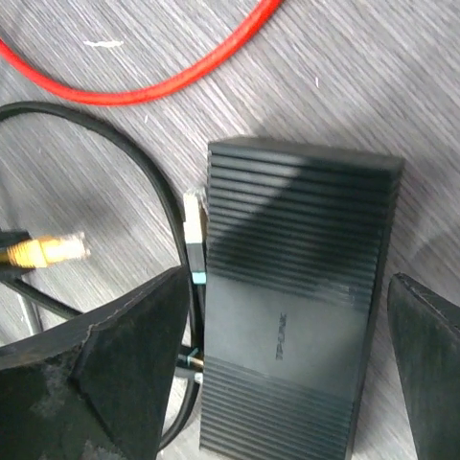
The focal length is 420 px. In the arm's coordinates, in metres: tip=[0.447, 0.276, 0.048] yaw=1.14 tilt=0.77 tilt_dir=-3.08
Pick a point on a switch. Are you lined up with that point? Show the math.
Switch: at (295, 287)
Where the gripper would land if lowered straight down: (283, 277)
Error right in the picture: about 0.004 m
Error up in the picture: about -0.004 m
Picture right, in the arm's axes = (cos(yaw), sin(yaw)) = (cos(1.14), sin(1.14)) = (0.418, 0.909)
Picture up, in the arm's axes = (-sin(yaw), cos(yaw)) = (-0.909, 0.418)
Move = error right * picture right + error up * picture up = 0.004 * (0.418, 0.909) + (-0.004) * (-0.909, 0.418) = (0.005, 0.002) m
Target = tip + move = (0.447, 0.276) + (0.005, 0.002) = (0.452, 0.278) m
Length of the move = sqrt(0.005^2 + 0.002^2) = 0.005 m
Lined up (within 0.02 m)? 0.005 < 0.02, so yes
